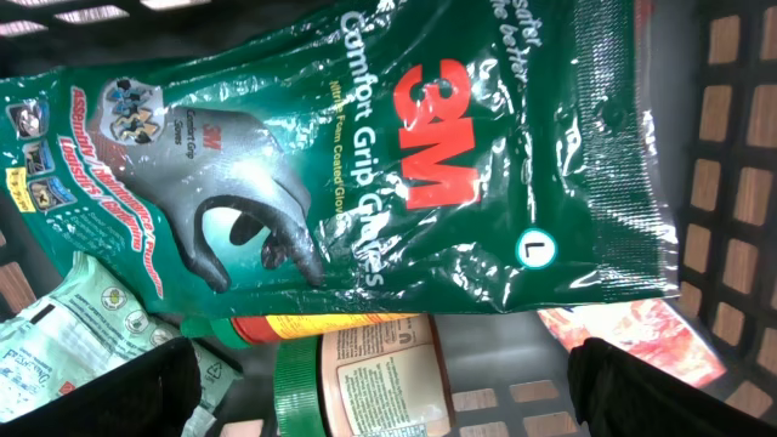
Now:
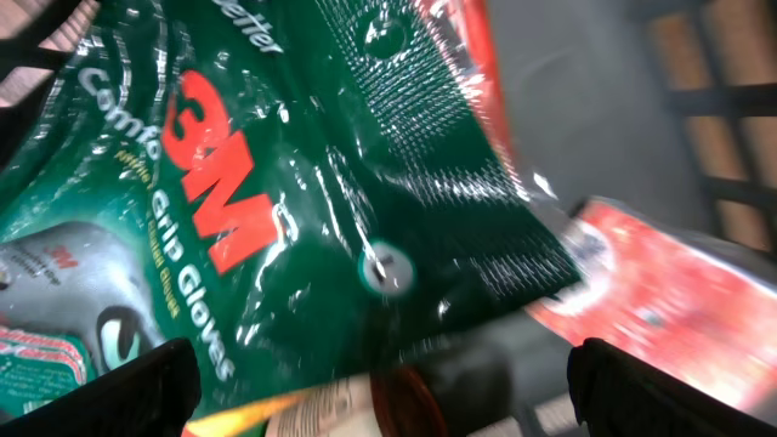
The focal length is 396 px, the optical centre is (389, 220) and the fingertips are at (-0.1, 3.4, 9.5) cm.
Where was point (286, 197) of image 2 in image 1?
[490, 178]
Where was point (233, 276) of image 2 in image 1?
[415, 214]
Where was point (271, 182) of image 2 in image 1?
[484, 163]
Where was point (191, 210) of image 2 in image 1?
[399, 155]
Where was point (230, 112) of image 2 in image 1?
[471, 102]
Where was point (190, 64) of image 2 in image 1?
[456, 56]
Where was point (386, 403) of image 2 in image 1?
[436, 346]
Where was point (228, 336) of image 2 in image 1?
[387, 257]
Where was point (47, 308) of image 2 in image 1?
[164, 175]
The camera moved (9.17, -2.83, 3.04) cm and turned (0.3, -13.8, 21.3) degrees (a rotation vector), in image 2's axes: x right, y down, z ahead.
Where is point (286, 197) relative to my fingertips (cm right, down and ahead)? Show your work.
Match in image 1: (490, 178)
Lens distortion: small
With the camera's turn undone = (490, 178) rotated by (-0.3, 13.8, -21.3) degrees = (573, 121)
Parallax in x = 573 - 286 = 287 px
Pixels from centre = 573 - 389 = 184 px
Depth = (focal length * move right - pixels from centre * move ahead) / parallax = (396 * 9.17 - 184 * 3.04) / 287 = (3631.32 - 559.36) / 287 = 3071.96 / 287 = 10.7 cm
Right of the camera = (x - centre x) * depth / focal length = (286 - 389) * 10.7 / 396 = -2.8 cm
Down from the camera = (y - centre y) * depth / focal length = (197 - 220) * 10.7 / 396 = -0.6 cm
From the fingertips = (right, down, depth) - fingertips = (-2.8, -0.6, 10.7) - (-0.1, 3.4, 9.5) = (-2.7, -4.0, 1.2) cm
If I closed now, would that point be between the fingertips? no
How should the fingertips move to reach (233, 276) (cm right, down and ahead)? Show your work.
Match in image 1: (415, 214)
Lens distortion: small
With the camera's turn undone = (415, 214) rotated by (-0.3, 13.8, -21.3) degrees = (508, 188)
Parallax in x = 508 - 233 = 275 px
Pixels from centre = 508 - 389 = 119 px
Depth = (focal length * move right - pixels from centre * move ahead) / parallax = (396 * 9.17 - 119 * 3.04) / 275 = (3631.32 - 361.76) / 275 = 3269.56 / 275 = 11.9 cm
Right of the camera = (x - centre x) * depth / focal length = (233 - 389) * 11.9 / 396 = -4.7 cm
Down from the camera = (y - centre y) * depth / focal length = (276 - 220) * 11.9 / 396 = 1.7 cm
From the fingertips = (right, down, depth) - fingertips = (-4.7, 1.7, 11.9) - (-0.1, 3.4, 9.5) = (-4.6, -1.7, 2.4) cm
If I closed now, would that point be between the fingertips? no
